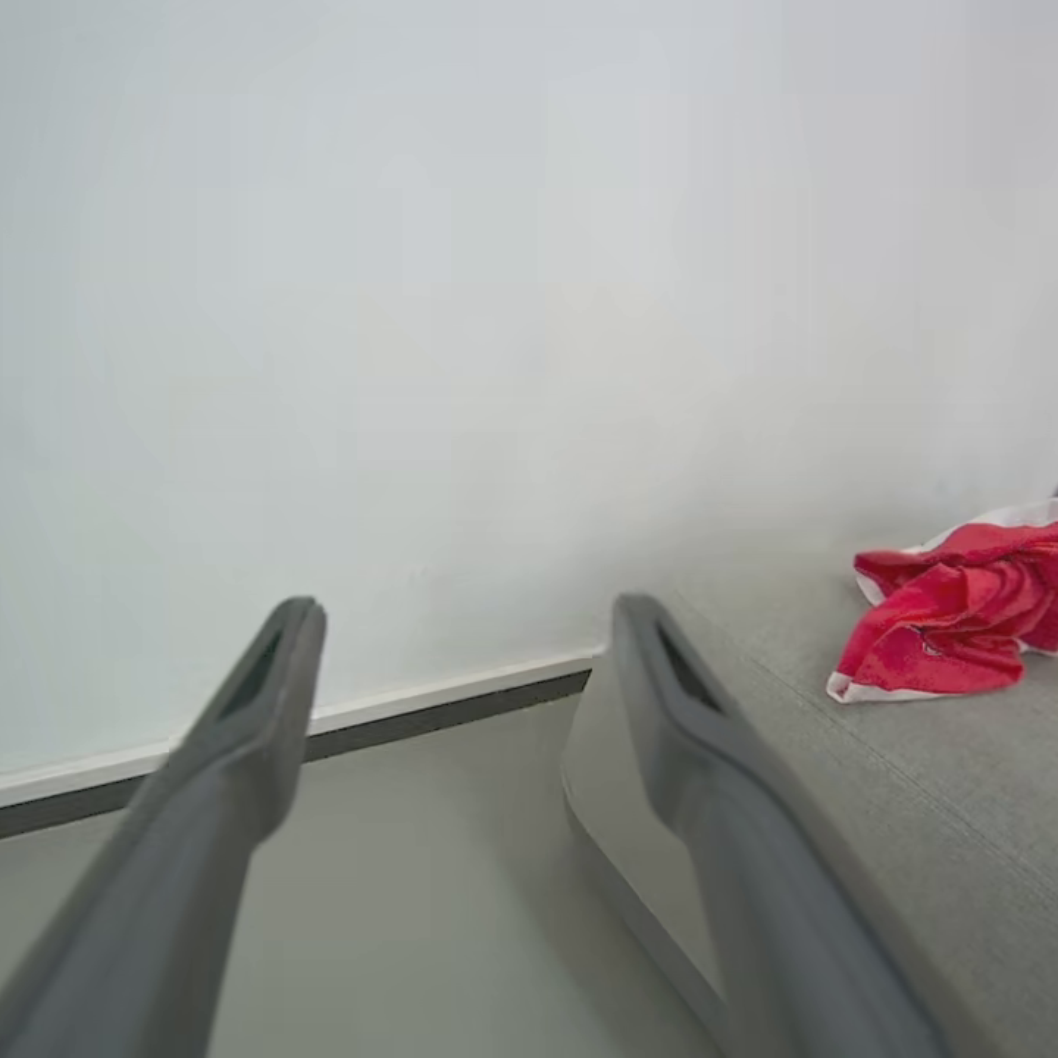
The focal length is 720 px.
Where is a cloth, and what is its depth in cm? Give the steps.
Pixel: (1035, 578)
Endpoints: (967, 524), (1017, 680)
Apparent span = √((1017 - 967)² + (680 - 524)²) = 164 px
Actual span ≈ 10.2 cm
Depth = focal length × actual span / apparent span = 720 × 10.2 / 164 = 44.8 cm
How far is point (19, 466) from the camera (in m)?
0.469
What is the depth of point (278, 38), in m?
0.424
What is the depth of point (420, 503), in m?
0.653
